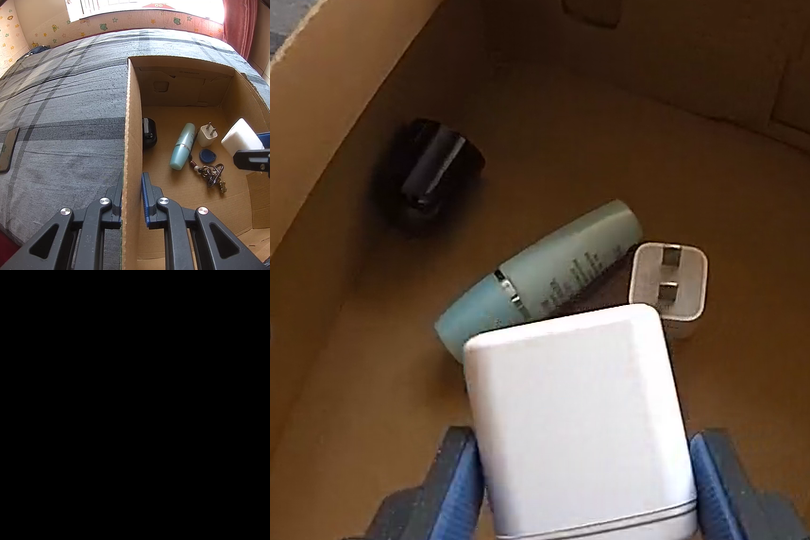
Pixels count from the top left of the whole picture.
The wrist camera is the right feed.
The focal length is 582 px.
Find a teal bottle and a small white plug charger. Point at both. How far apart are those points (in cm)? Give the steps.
Teal bottle: at (544, 272), depth ≈ 21.3 cm
Small white plug charger: at (671, 286), depth ≈ 20.3 cm
Gap in the image plane ≈ 4.6 cm
Depth gap = 21.3 − 20.3 = 1.0 cm
Total distance = √(gap in the image plane² + depth gap²) = √(4.6² + 1.0²) = 4.7 cm
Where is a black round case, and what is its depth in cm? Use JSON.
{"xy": [428, 172], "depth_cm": 22.3}
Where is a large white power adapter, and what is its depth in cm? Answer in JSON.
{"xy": [582, 433], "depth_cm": 10.6}
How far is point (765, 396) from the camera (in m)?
0.215
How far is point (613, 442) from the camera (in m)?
0.106
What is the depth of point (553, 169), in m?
0.252
